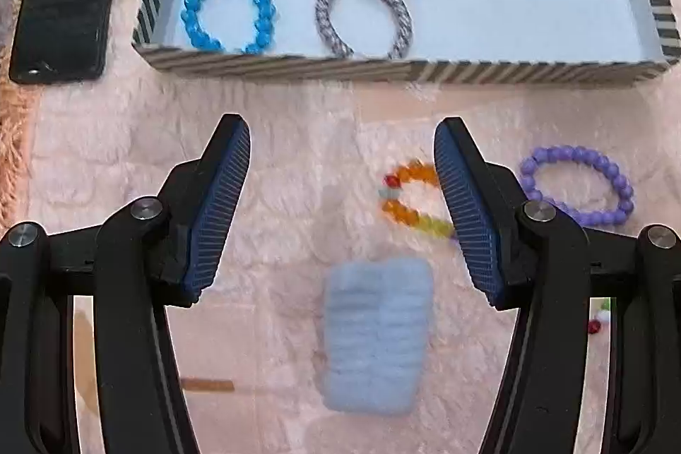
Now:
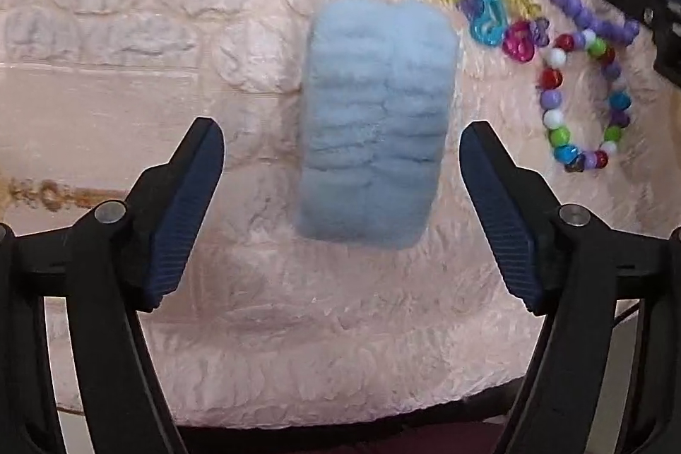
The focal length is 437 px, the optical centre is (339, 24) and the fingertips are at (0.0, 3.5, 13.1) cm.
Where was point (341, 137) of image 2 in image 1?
[350, 353]
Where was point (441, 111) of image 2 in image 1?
[419, 333]
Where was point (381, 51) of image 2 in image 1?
[371, 301]
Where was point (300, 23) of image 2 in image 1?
[324, 269]
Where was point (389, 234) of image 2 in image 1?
[386, 409]
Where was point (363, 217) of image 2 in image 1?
[367, 401]
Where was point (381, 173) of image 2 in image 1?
[377, 375]
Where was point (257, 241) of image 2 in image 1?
[302, 410]
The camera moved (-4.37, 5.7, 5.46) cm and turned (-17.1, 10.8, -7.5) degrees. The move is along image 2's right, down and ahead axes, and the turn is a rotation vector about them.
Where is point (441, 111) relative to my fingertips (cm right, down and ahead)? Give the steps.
In image 1: (419, 333)
Lens distortion: large, but it has little effect on this depth
Without the rotation = (419, 333) rotated by (17.1, -10.8, 7.5) degrees = (303, 167)
Shift in x = 303 − 441 = -138 px
Pixels from centre = 303 − 339 = -36 px
Depth = (focal length × move right − pixels from centre × move ahead) / shift = (437 × (-4.37) − (-36) × 5.46) / (-138) = (-1909.69 − (-196.56)) / (-138) = -1713.13 / (-138) = 12.4 cm
Right of the camera ≈ 3.0 cm
Down from the camera ≈ 2.6 cm
From the fingertips = (right, down, depth) − fingertips = (3.0, 2.6, 12.4) − (0.0, 3.5, 13.1) = (3.0, -0.9, -0.7) cm
Between the fingers? maybe
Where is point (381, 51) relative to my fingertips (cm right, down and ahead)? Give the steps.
In image 1: (371, 301)
Lens distortion: large, but it has little effect on this depth
Without the rotation = (371, 301) rotated by (17.1, -10.8, 7.5) degrees = (265, 142)
Shift in x = 265 − 381 = -116 px
Pixels from centre = 265 − 339 = -74 px
Depth = (focal length × move right − pixels from centre × move ahead) / shift = (437 × (-4.37) − (-74) × 5.46) / (-116) = (-1909.69 − (-404.04)) / (-116) = -1505.65 / (-116) = 13.0 cm
Right of the camera = (x − centre x) × depth / focal length = (381 − 339) × 13.0 / 437 = 1.2 cm
Down from the camera = (y − centre y) × depth / focal length = (51 − 24) × 13.0 / 437 = 0.8 cm
From the fingertips = (right, down, depth) − fingertips = (1.2, 0.8, 13.0) − (0.0, 3.5, 13.1) = (1.2, -2.7, -0.1) cm
Between the fingers? no
